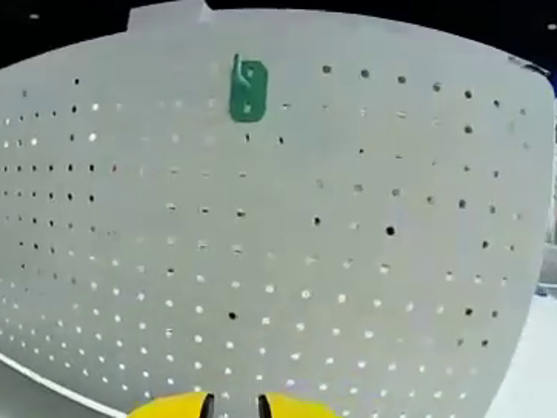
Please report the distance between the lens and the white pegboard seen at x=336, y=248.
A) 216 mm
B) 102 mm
A)
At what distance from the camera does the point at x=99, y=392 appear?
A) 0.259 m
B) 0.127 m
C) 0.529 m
A)
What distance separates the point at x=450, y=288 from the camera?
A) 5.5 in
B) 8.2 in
B)
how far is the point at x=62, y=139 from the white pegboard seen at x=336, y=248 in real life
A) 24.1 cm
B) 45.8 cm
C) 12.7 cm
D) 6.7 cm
A)
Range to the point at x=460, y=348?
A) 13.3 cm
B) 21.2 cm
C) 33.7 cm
B)
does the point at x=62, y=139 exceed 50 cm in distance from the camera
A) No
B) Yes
A)
